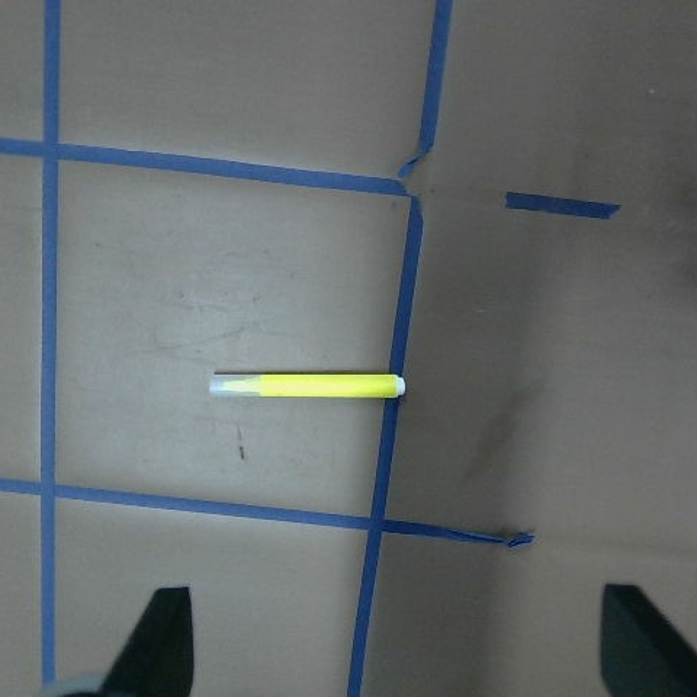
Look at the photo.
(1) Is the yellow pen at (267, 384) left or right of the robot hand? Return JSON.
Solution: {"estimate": "left"}
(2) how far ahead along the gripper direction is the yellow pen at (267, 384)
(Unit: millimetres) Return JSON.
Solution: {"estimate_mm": 302}
